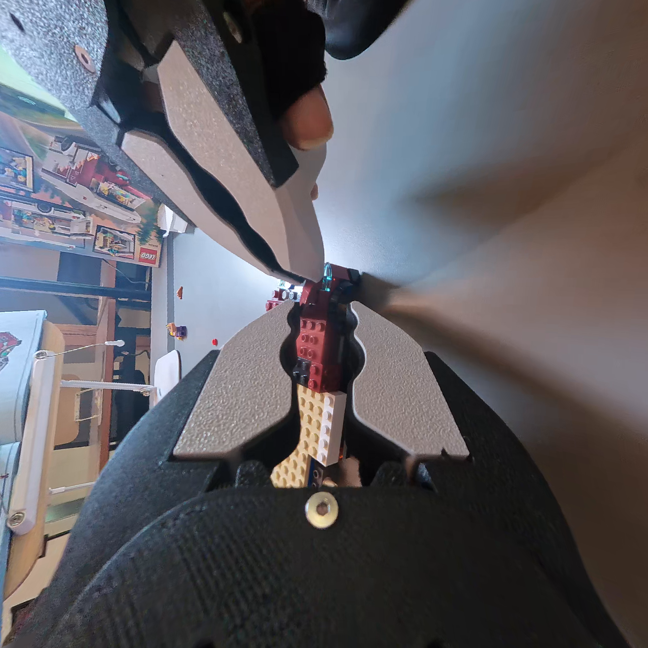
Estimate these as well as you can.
Distance from pixel (420, 340) to pixel (32, 213) (inches)?
Approx. 26 inches
How much farther from the viewer is pixel (339, 422) than pixel (240, 249) (inches)?
Approx. 1 inch
Which is nearer to the camera, would you say: pixel (550, 591) or pixel (334, 259)?
Pixel (550, 591)
Figure out whether pixel (32, 213) or pixel (346, 28) is nearer the camera.
Pixel (346, 28)
